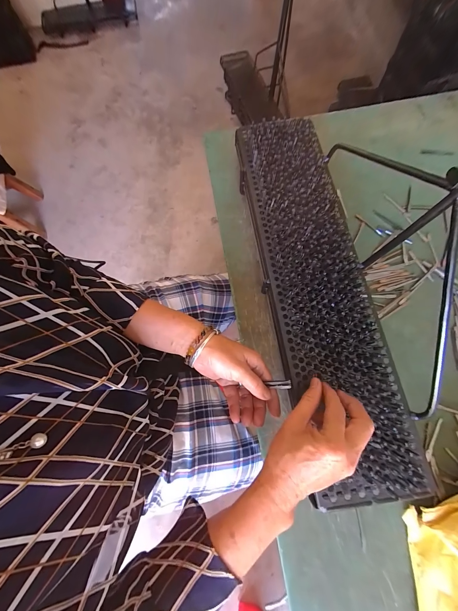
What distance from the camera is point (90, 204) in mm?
1325

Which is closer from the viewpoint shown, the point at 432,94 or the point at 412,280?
the point at 412,280

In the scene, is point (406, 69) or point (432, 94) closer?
point (432, 94)

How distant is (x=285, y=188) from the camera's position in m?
0.375

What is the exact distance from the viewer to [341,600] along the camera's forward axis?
1.012ft

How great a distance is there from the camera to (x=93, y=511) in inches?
7.99

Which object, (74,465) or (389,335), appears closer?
(74,465)

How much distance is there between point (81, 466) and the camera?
0.196 m

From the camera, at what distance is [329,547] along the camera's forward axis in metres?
0.320

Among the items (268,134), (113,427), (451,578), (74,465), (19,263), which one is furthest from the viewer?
(268,134)

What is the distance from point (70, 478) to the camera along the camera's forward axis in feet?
0.612

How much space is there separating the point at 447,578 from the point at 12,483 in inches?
18.98

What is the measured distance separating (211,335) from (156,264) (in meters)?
0.966

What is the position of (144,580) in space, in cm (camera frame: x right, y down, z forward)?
(-7.8, 25.7, 21.6)

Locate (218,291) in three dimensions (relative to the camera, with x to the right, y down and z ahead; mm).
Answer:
(-24, -31, 518)

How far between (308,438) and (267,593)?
1007 mm

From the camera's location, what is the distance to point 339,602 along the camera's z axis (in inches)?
12.14

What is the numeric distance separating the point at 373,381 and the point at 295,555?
262 mm

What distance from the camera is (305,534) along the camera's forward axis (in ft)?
1.063

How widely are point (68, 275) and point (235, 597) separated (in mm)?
1167

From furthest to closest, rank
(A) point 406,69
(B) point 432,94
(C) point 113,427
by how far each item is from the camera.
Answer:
(A) point 406,69 → (B) point 432,94 → (C) point 113,427

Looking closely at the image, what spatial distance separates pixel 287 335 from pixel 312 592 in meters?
0.342

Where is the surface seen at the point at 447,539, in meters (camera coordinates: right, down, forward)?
(0.259, 0.277, 0.275)
